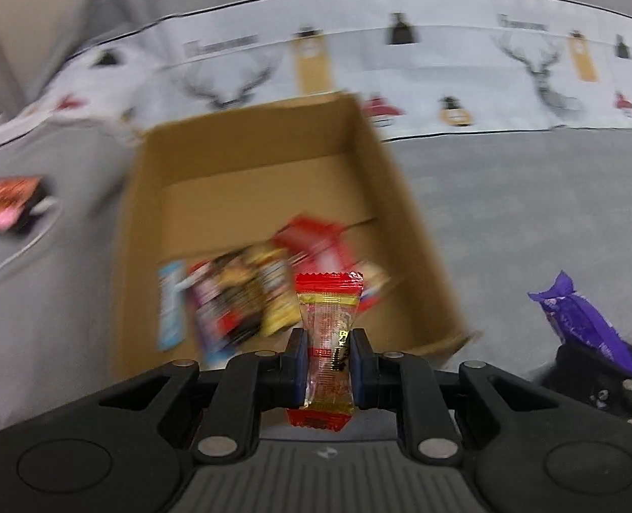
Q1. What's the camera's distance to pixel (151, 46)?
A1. 54.7 centimetres

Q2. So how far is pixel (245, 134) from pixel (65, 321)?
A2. 31.3 centimetres

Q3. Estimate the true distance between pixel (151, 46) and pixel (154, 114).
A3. 12.8 centimetres

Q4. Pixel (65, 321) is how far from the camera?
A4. 29.9 centimetres

